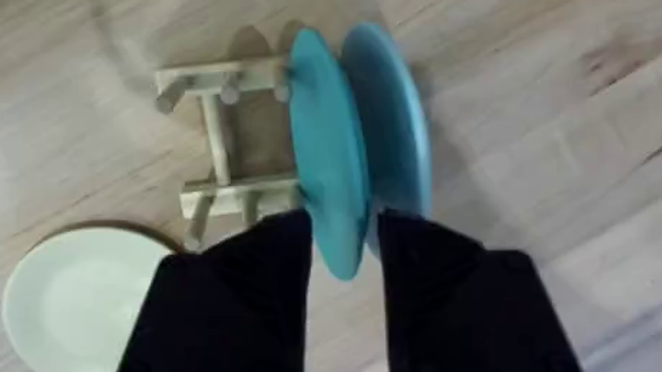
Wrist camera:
Looking through the camera, the point at (x=33, y=138) is about 29 cm away.
The segment joining the turquoise plate seen at (x=327, y=169) and the dish rack seen at (x=217, y=139) has a length of 8 cm.
Looking at the point at (x=336, y=249) and the dish rack seen at (x=217, y=139), the camera sits closer to the point at (x=336, y=249).
The turquoise plate seen at (x=327, y=169) appears at a camera distance of 23 cm.
